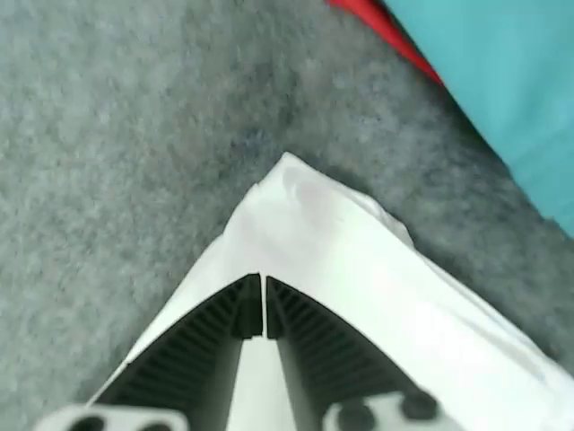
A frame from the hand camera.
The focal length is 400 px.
How far back from the lens is the spot at (x=480, y=391) in mm? A rough figure will do. Use a full sentence.
The range from the camera to the spot at (x=480, y=391) is 163 mm.
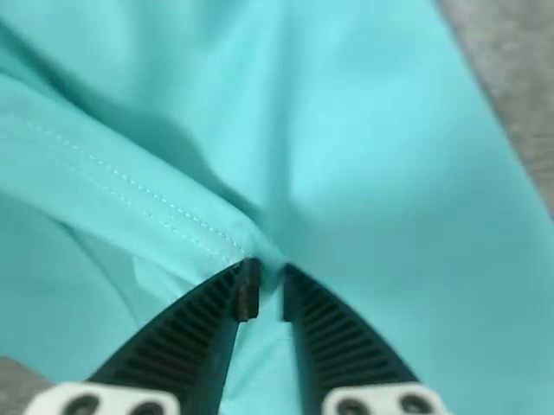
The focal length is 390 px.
How far back from the lens is the teal shirt located at (x=346, y=130) in mm? A rough figure will do. Use a full sentence.
The range from the camera to the teal shirt located at (x=346, y=130) is 129 mm.
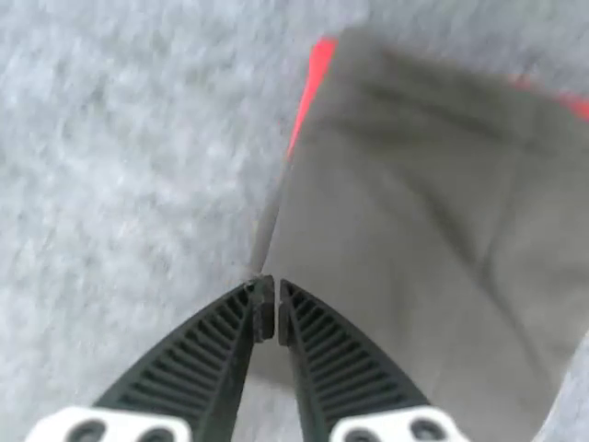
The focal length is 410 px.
How far back from the lens is the spot at (x=490, y=346) in mm? A rough figure will do. Use a full sentence.
The range from the camera to the spot at (x=490, y=346) is 209 mm.
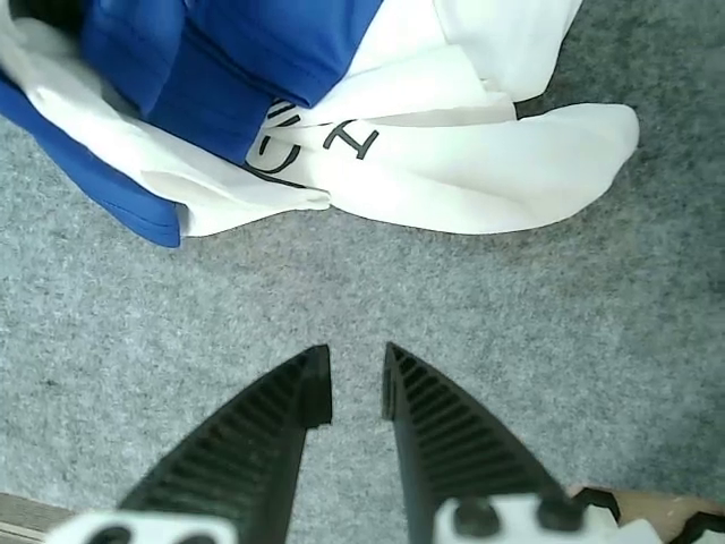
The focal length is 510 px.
How far back from the lens is the white shirt located at (x=486, y=171) in mm? A rough figure will do. Use a full sentence.
The range from the camera to the white shirt located at (x=486, y=171) is 180 mm.
